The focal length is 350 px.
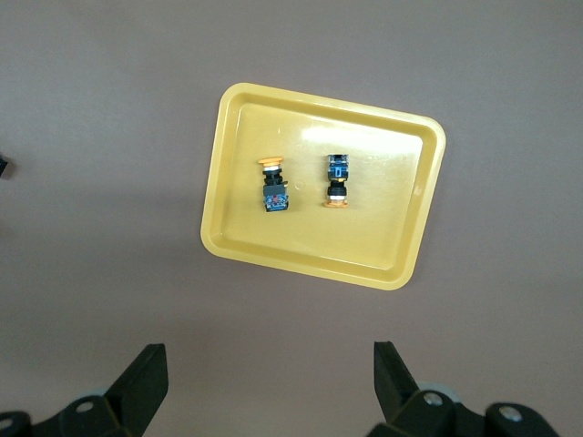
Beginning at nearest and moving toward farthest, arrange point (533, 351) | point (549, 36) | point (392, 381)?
point (392, 381), point (549, 36), point (533, 351)

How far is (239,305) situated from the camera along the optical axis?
59.0 cm

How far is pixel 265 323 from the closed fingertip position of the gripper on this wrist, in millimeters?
445

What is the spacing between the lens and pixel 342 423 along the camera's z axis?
0.611m

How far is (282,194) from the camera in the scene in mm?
527

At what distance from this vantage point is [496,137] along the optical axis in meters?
0.521

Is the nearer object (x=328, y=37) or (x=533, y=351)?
(x=328, y=37)

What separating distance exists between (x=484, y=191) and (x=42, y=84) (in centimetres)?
71.2

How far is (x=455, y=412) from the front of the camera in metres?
0.099

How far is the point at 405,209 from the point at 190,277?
14.42 inches

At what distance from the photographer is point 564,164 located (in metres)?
0.520

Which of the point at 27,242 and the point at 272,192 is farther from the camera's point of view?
the point at 27,242

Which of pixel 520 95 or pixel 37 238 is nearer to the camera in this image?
pixel 520 95

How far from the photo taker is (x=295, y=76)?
1.732 ft

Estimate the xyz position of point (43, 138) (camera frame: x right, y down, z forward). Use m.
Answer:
(-0.408, -0.133, 0.569)

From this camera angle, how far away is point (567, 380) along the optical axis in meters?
0.571

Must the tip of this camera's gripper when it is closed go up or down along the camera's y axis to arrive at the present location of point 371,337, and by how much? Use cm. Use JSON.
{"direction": "down", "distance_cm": 13.5}

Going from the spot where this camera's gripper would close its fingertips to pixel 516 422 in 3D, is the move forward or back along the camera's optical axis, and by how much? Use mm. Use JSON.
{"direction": "back", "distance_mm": 73}

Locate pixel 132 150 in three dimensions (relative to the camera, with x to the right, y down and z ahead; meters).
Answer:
(-0.258, -0.111, 0.563)

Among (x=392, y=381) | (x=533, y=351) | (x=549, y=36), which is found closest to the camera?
(x=392, y=381)

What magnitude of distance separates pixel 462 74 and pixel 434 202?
0.191 m

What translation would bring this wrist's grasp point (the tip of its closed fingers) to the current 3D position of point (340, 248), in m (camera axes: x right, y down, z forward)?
(0.085, -0.015, 0.401)

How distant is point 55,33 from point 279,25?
0.349 meters

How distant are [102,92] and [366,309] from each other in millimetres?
547

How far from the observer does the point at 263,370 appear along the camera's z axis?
0.606 meters

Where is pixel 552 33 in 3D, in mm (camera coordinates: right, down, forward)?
(366, -264, 494)

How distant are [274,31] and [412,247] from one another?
0.382 m
